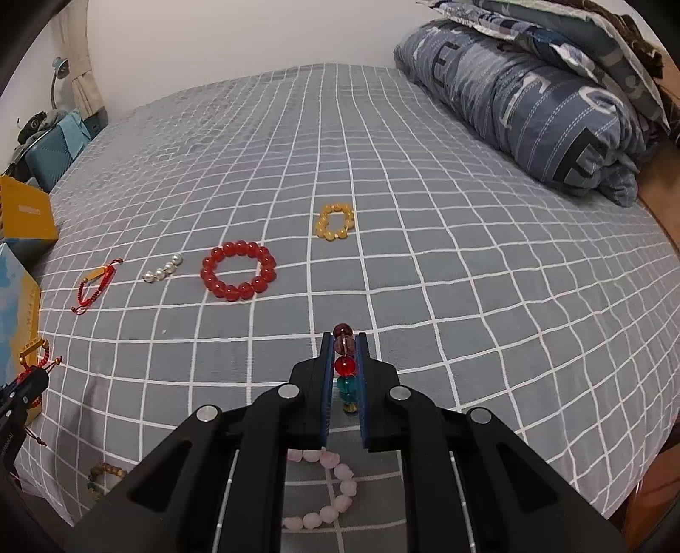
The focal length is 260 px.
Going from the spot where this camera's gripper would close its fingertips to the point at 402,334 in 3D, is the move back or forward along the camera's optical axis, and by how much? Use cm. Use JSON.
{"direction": "forward", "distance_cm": 7.0}

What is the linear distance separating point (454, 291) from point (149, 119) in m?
1.130

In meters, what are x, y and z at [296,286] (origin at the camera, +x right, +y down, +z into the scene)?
(-0.045, 0.008, 0.226)

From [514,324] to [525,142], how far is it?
0.385m

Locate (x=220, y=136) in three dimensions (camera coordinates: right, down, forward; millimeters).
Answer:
(-300, -332, 501)

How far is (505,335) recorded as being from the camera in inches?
7.61

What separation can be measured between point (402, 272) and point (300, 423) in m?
0.189

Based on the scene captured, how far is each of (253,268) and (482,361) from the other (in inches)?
8.65

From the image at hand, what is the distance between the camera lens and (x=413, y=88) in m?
0.703

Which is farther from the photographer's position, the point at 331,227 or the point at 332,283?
the point at 331,227

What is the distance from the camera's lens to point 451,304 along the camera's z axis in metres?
0.215

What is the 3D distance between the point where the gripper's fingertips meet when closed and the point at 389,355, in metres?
0.070

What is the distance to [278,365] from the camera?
18.1 cm

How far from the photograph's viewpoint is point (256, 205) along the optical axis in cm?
30.6

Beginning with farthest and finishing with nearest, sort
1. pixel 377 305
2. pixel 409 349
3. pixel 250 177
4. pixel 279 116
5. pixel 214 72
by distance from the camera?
pixel 214 72, pixel 279 116, pixel 250 177, pixel 377 305, pixel 409 349

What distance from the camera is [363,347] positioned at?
0.104 meters

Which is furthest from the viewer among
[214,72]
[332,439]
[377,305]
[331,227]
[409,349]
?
[214,72]

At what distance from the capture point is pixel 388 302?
0.218 metres

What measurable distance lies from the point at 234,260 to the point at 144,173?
1.401 ft

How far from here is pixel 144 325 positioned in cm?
19.0

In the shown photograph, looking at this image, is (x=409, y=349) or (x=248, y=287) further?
(x=248, y=287)

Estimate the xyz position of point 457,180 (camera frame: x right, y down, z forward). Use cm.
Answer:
(16.5, -14.4, 34.9)

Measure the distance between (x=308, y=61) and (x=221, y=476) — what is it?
1.188 meters

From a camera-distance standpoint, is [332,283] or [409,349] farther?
[332,283]

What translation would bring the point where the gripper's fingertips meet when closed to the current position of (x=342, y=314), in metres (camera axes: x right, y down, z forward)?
(-0.005, -0.006, 0.081)

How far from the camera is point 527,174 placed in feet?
1.335

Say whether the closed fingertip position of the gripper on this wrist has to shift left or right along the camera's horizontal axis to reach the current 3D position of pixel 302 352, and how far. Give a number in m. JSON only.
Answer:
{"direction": "left", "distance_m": 0.035}
